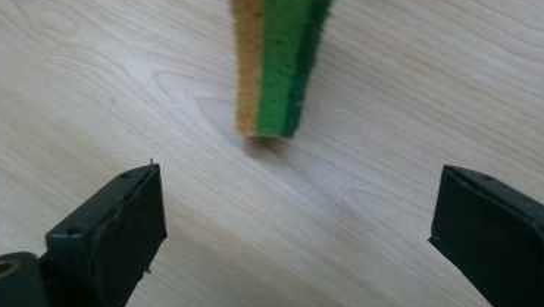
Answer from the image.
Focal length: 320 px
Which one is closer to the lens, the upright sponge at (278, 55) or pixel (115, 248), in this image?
Pixel (115, 248).

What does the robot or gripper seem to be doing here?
It seems to be lining up its open gripper to pick something up.

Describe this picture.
Two black gripper fingers are open above a pale wood-grain surface, with a green and tan sponge near the top of the view.

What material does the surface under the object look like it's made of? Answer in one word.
Wood

